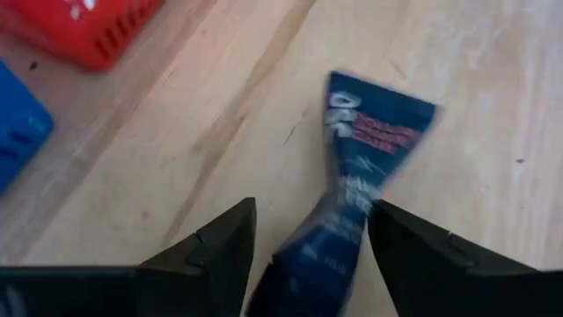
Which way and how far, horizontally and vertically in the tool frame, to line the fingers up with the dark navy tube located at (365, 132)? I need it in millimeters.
right by 20 / up by 29
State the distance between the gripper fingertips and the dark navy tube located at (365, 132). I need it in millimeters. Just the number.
35
